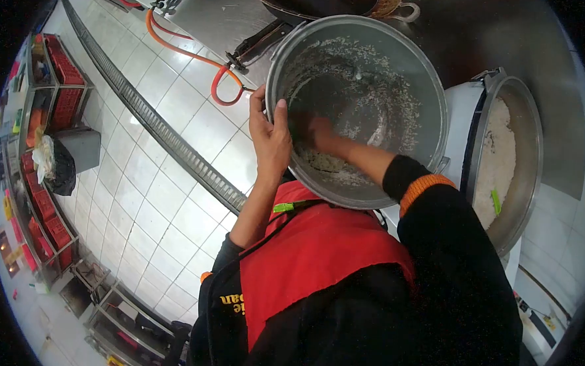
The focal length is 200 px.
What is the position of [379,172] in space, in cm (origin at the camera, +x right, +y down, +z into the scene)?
(13.5, -1.7, 29.5)

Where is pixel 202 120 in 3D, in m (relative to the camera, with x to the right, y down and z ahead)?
(-0.578, -0.401, 1.162)

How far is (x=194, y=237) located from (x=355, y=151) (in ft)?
4.573

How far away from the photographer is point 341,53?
40.6cm

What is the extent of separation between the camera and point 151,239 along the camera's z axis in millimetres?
1367

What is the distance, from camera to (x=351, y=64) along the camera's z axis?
0.472 meters

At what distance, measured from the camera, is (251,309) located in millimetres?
176

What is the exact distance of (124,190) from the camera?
4.133 ft

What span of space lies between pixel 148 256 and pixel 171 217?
57.3 centimetres

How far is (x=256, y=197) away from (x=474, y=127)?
1.307 feet

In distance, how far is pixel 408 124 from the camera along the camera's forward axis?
1.408 feet

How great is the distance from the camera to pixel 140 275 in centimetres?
146.4

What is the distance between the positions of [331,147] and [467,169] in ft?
0.870

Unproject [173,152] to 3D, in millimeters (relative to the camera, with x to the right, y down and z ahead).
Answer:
(-853, -226, 1265)

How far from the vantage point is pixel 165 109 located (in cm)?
112.9

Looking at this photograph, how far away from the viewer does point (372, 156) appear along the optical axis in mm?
316
